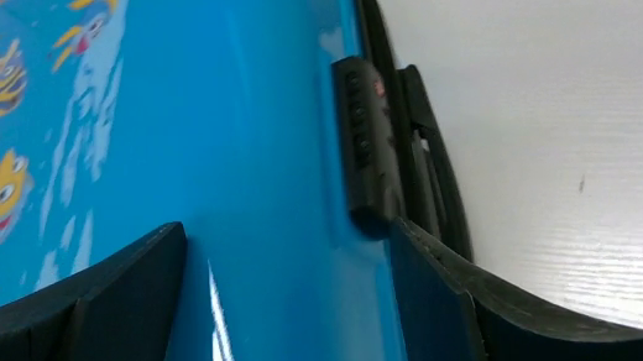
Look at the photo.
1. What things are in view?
A shiny blue case with cartoon pictures and a black lock on its edge, on a pale surface.
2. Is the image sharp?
No, it is a bit blurry.
3. I'd like the distance from the camera to the blue shell @ (217, 116). I need it in mm.
167
4. What distance lies between the black combination lock @ (361, 134) and the tips of the gripper? I need it in mm.
48
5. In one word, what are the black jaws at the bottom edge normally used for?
Gripping
6. Is the blue shell @ (217, 116) positioned to the left or right of the gripper in this frame?
left
